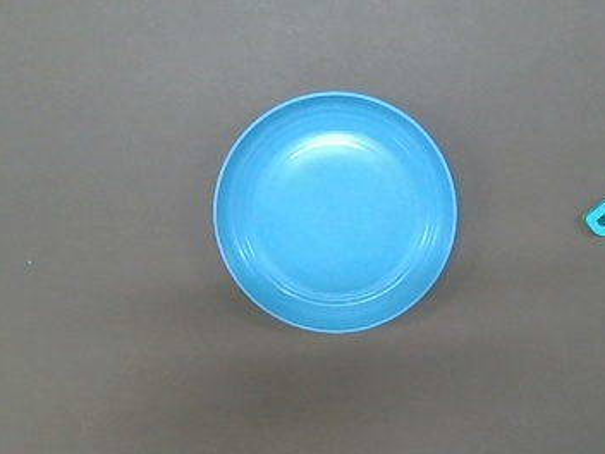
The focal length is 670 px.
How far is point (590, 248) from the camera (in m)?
0.563
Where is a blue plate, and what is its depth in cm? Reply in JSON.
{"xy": [336, 191], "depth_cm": 55.7}
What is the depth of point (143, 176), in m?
0.567
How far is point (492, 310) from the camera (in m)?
0.575
